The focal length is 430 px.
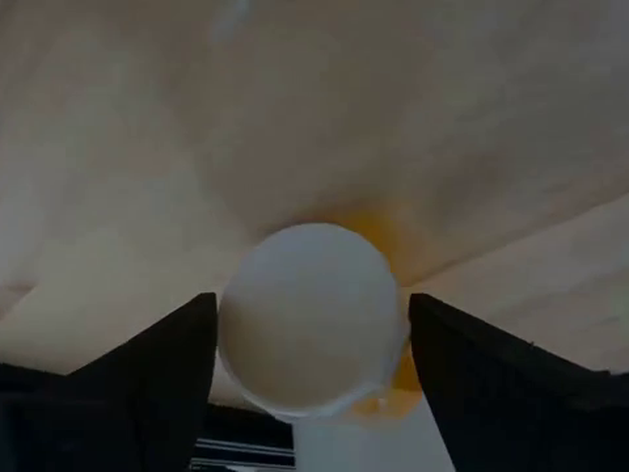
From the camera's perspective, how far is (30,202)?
0.314 feet

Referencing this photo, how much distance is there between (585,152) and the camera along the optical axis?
10.4 cm

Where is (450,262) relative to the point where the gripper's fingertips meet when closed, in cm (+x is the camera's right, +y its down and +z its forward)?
(4.3, -1.1, 3.0)

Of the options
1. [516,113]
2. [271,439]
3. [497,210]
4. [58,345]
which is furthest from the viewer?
[271,439]

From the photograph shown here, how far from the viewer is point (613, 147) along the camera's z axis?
0.103m

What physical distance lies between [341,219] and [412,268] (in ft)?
0.125

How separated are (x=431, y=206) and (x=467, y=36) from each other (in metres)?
0.048

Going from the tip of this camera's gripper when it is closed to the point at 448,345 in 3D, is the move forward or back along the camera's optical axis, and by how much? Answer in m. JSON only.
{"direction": "back", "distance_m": 0.023}

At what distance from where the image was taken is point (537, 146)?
0.329 ft

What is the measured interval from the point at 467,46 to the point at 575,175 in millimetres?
53

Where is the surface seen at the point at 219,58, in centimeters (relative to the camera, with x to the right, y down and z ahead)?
(-1.7, -3.1, 7.3)

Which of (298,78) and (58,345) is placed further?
(58,345)

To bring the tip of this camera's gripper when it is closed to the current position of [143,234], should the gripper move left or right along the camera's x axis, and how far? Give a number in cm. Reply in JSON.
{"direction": "left", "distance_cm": 4.7}

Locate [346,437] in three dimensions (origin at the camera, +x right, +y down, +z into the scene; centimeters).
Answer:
(1.4, 8.8, 18.5)

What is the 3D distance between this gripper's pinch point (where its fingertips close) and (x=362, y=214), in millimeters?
29

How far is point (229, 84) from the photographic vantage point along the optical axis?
7.7 cm

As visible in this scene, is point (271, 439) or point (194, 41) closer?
point (194, 41)

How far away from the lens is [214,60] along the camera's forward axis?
0.073 metres

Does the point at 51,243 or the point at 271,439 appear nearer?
the point at 51,243

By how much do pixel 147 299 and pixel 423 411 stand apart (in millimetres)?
126

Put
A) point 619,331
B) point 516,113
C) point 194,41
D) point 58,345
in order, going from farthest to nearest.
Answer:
point 619,331, point 58,345, point 516,113, point 194,41

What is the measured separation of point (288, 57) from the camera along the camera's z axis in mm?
74

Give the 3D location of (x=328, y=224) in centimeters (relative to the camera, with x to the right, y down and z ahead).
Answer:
(0.3, -0.3, 10.5)

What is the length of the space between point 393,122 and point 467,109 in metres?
0.015

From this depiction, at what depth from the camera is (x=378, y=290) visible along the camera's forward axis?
0.098 meters

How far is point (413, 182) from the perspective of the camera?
0.106 metres
